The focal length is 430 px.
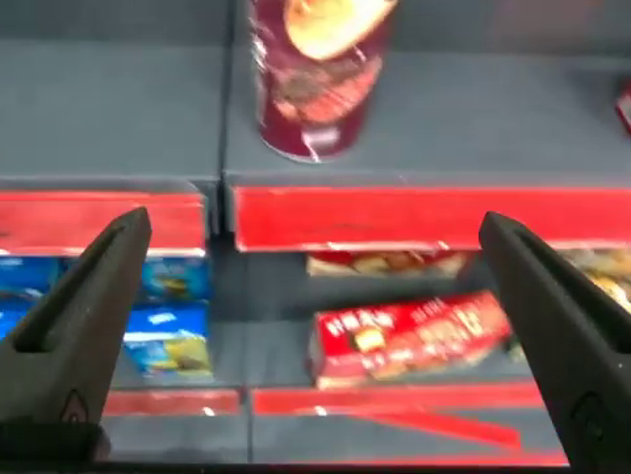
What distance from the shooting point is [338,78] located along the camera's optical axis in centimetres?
20.5

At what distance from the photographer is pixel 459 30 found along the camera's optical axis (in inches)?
13.33

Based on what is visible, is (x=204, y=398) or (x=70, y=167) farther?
(x=204, y=398)

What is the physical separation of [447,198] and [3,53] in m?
0.314

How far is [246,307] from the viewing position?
569mm

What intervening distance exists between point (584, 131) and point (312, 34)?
199 mm

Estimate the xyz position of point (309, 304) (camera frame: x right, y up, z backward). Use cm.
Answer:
(-0.9, -9.1, -57.9)

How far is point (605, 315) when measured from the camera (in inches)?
3.50

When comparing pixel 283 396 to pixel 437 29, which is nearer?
pixel 437 29

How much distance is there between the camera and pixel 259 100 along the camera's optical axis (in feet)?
0.765

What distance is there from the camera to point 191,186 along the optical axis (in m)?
0.238

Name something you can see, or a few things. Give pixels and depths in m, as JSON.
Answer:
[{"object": "maroon can", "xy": [316, 73], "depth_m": 0.202}]

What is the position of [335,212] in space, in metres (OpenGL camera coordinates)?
(0.011, 0.014, -0.246)

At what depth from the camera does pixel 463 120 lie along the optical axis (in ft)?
0.918

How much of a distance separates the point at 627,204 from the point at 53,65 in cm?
38.0

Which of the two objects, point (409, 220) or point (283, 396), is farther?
point (283, 396)

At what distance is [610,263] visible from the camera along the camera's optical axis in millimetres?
525

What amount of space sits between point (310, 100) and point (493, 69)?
17.1 centimetres
